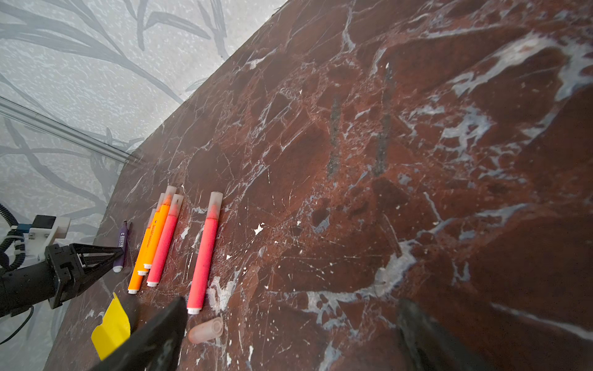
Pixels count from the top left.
If a tool sits on the left side of the translucent pen cap seen at (215,204) in the camera's view and pushes it sideways, will the translucent pen cap seen at (215,204) move away from the gripper?
(A) no
(B) yes
(A) no
If you stood where the camera is, facing the same way, which way, right or left, would you turn your head to look straight at the pink pen seen at (163,246)?
(A) left
(B) right
(A) left
In a 180-degree rotated copy of this photo, is the gripper to the left of the yellow toy shovel seen at (110,335)?
(A) no
(B) yes
(B) yes
After turning the printed photo 360 degrees, which side of the translucent pen cap seen at (215,204) is the yellow toy shovel seen at (110,335) on, right or left?
(A) right
(B) left
(B) left
For a loop over y counting up from 0 in top-left-origin pixel coordinates, which is reached first, the yellow toy shovel seen at (110,335) or the pink pen seen at (163,246)?
(A) the yellow toy shovel
(B) the pink pen
(B) the pink pen
